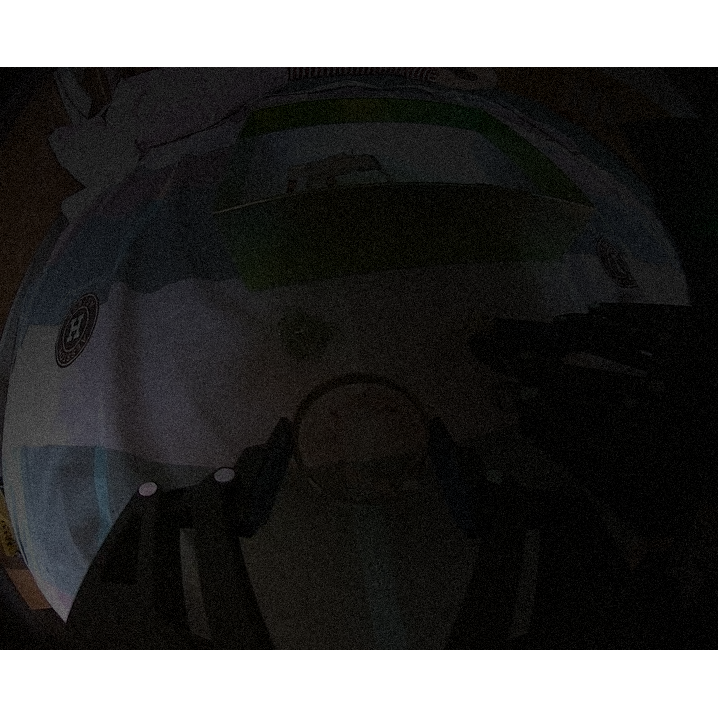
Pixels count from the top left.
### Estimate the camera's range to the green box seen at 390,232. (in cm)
around 15.0cm

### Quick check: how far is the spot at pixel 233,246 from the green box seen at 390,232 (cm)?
around 9.0cm

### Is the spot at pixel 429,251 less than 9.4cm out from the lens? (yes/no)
no

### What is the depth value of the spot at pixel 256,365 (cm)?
around 15.3cm

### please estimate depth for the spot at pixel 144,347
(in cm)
around 15.3cm

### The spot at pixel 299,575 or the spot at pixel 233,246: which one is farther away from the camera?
the spot at pixel 233,246

